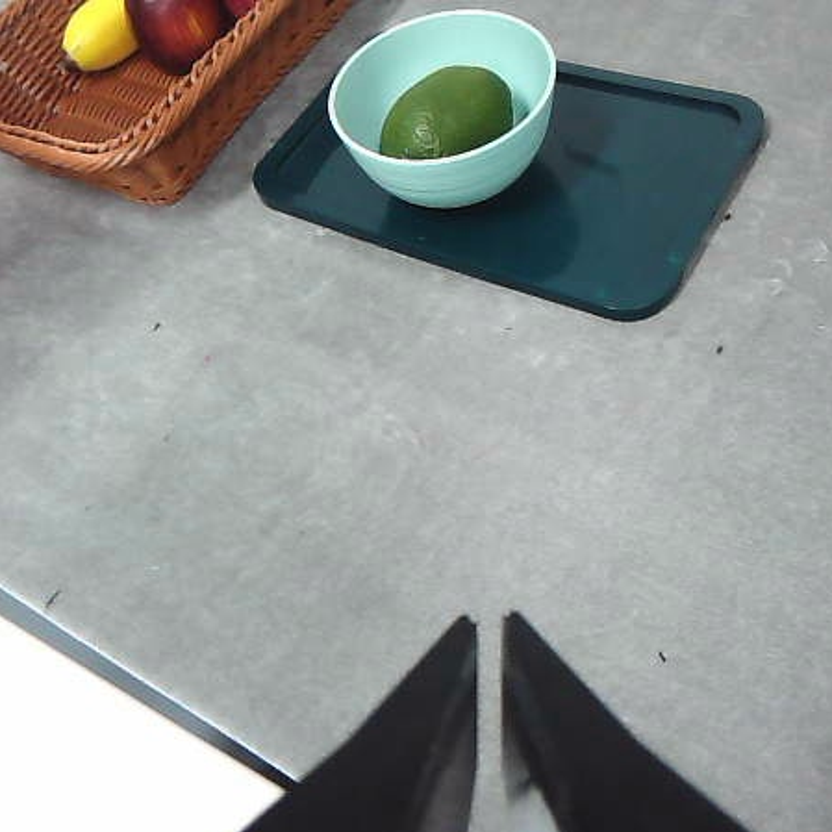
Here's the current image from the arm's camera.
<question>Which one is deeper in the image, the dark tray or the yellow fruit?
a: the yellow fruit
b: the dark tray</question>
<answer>a</answer>
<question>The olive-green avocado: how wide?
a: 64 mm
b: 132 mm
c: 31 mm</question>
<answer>a</answer>
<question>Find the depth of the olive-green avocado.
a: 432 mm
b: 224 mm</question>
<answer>a</answer>
